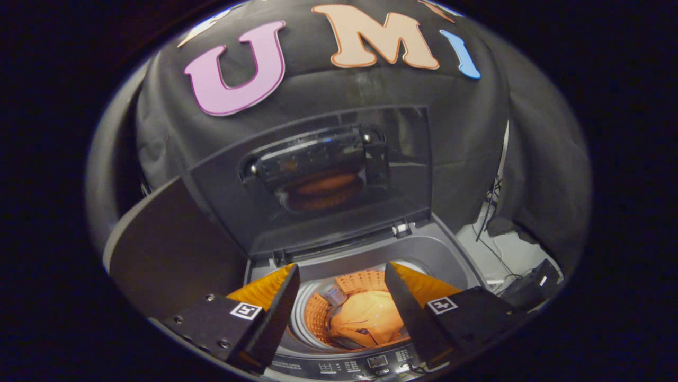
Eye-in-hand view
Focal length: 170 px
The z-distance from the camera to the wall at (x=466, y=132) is 433 mm.
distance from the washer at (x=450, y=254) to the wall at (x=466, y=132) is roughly 479 mm
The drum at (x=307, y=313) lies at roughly 202 mm from the camera.
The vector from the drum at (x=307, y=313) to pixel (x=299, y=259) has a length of 111 mm.
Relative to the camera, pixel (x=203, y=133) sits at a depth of 316 mm.
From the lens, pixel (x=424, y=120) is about 196 mm away.
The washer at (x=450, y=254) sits 224 mm from the camera.
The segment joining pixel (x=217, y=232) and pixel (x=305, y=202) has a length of 175 mm.
